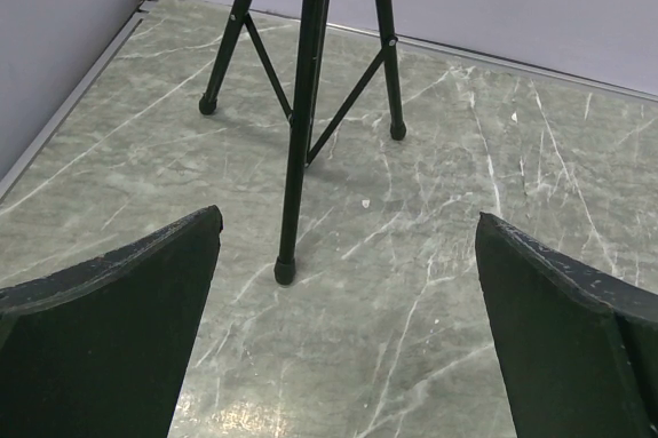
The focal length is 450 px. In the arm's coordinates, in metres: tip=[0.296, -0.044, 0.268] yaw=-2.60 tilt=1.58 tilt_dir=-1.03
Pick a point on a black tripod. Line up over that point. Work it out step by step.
Black tripod: at (299, 165)
Spot straight below the gripper: (291, 401)
Gap right in the image ≈ -0.019 m
Gap up in the image ≈ 0.132 m
Image right, in the arm's axes = (cos(yaw), sin(yaw)) = (cos(-2.60), sin(-2.60)) = (-0.857, -0.516)
Image up, in the arm's axes = (-sin(yaw), cos(yaw)) = (0.516, -0.857)
Move = gap right × image right + gap up × image up = -0.019 × (-0.857, -0.516) + 0.132 × (0.516, -0.857) = (0.084, -0.103) m
Target = tip + move = (0.296, -0.044) + (0.084, -0.103) = (0.380, -0.147) m
Length of the move = √(0.084² + (-0.103)²) = 0.133 m
Lined up before the move (within 0.02 m)? 0.133 ≥ 0.02, so no
